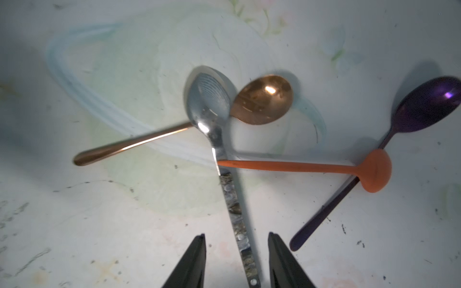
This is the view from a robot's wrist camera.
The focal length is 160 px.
(1) If the robot picked up the orange spoon at (373, 171), would it need to carry it left or right to reach the copper spoon at (263, 101)?
Solution: Left.
(2) In the camera view, which horizontal direction from the gripper is the silver spoon at (207, 97) in?
Solution: Left.
(3) To head to the orange spoon at (373, 171), should the copper spoon at (263, 101) move down or up in the image?
Solution: Down.
(4) Moving 10 cm along the pointing direction, do the gripper's fingertips undershoot the orange spoon at (373, 171)? (Y/N)
Solution: N.
(5) Looking at the frame, which way is the silver spoon at (207, 97) from the orange spoon at (373, 171), up or down?
Solution: Up.
